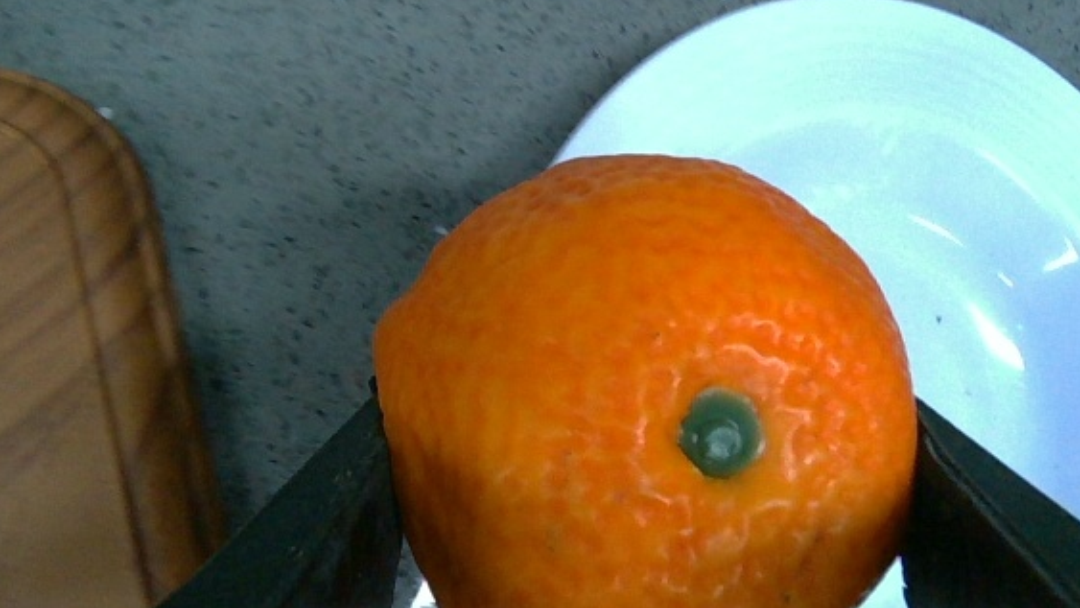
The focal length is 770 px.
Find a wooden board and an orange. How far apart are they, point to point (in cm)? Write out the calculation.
Wooden board: at (91, 518), depth ≈ 14.3 cm
Orange: at (628, 298), depth ≈ 7.8 cm
Difference across the image ≈ 10.5 cm
Depth difference = 14.3 − 7.8 = 6.5 cm
Straight-line distance = √(difference across the image² + depth difference²) = √(10.5² + 6.5²) = 12.3 cm
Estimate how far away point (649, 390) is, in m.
0.076
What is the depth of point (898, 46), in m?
0.200
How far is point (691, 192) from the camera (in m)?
0.088
